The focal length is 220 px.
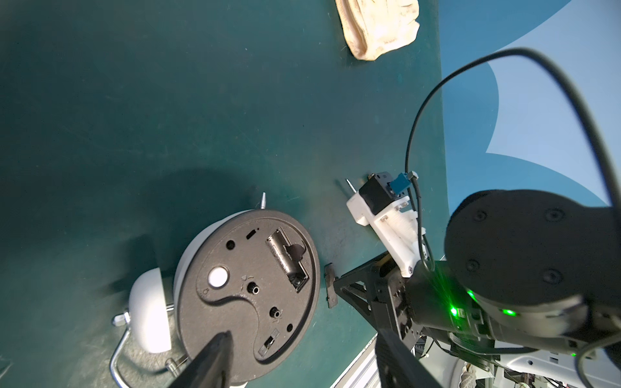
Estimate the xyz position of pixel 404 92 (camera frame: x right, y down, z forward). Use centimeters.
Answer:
(18.1, -20.0, 40.2)

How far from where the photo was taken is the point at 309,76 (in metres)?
0.25

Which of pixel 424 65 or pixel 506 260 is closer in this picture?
pixel 506 260

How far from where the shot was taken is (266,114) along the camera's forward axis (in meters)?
0.21

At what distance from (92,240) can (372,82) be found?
365mm

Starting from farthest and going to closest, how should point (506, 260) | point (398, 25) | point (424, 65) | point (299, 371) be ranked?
point (424, 65), point (398, 25), point (299, 371), point (506, 260)

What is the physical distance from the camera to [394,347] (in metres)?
0.08

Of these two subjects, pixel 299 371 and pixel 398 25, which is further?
pixel 398 25

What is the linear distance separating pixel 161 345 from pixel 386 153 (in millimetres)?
365

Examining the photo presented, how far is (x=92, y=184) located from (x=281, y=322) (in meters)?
0.15

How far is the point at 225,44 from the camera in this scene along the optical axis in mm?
187

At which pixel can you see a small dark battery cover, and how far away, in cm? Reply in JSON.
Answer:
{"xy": [330, 285], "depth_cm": 28.5}

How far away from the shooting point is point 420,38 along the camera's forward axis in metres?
0.44

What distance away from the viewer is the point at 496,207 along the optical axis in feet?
0.39

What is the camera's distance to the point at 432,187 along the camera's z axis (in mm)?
509

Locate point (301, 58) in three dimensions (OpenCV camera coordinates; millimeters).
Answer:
(-5, -156, 242)

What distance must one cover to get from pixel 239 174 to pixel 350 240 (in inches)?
7.10

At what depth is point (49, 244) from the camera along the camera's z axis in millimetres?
125
